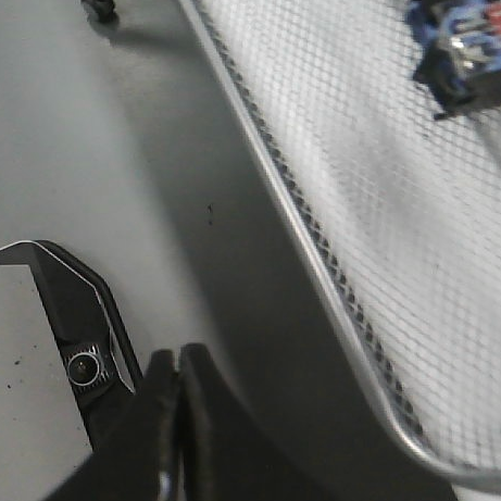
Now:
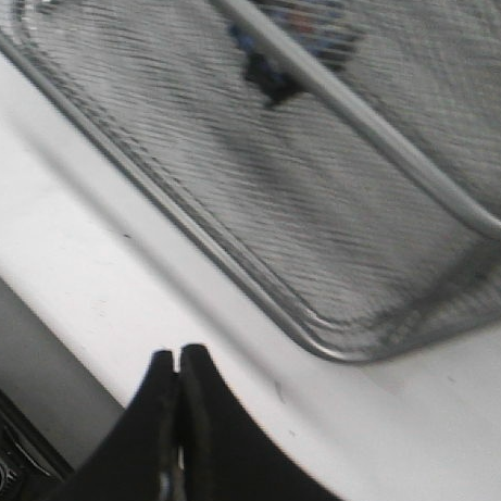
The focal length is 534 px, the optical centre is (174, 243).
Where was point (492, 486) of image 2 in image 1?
out of view
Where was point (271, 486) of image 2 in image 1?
on the gripper
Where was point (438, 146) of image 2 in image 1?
out of view
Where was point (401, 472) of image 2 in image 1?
out of view
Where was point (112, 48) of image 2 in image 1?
out of view
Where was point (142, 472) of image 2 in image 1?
on the gripper
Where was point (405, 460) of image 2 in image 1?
out of view
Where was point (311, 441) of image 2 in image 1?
out of view
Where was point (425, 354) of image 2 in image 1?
out of view
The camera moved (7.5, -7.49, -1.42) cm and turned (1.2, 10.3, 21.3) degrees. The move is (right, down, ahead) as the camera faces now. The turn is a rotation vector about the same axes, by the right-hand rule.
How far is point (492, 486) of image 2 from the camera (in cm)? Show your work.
In image 1: out of view, so can't triangulate
Depth by eye ≈ 26.2 cm
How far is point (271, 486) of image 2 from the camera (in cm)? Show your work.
In image 1: it moves with the camera, so can't triangulate
Depth by eye ≈ 6.4 cm
